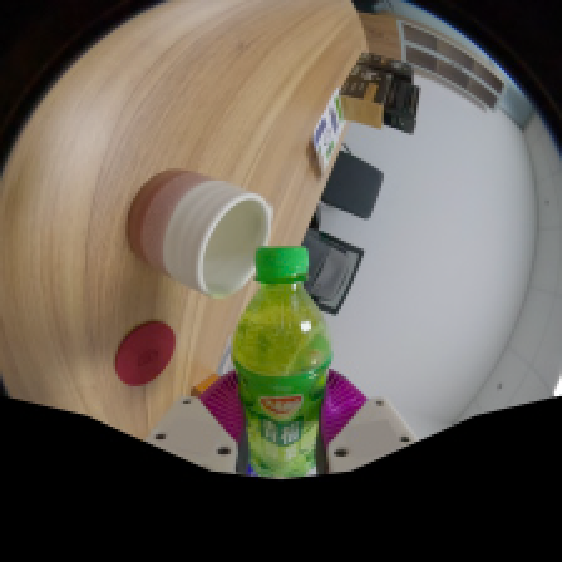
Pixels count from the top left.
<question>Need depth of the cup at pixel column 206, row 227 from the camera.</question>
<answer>Around 0.103 m.</answer>
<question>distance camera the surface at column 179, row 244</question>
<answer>It's about 0.108 m away.</answer>
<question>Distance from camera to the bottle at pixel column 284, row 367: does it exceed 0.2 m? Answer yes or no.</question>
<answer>no</answer>
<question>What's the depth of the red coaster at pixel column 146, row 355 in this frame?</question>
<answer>It's about 0.190 m away.</answer>
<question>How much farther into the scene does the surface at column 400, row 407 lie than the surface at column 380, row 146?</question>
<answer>Roughly 0.196 m farther from the camera.</answer>
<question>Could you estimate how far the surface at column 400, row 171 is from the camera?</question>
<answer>Around 1.259 m.</answer>
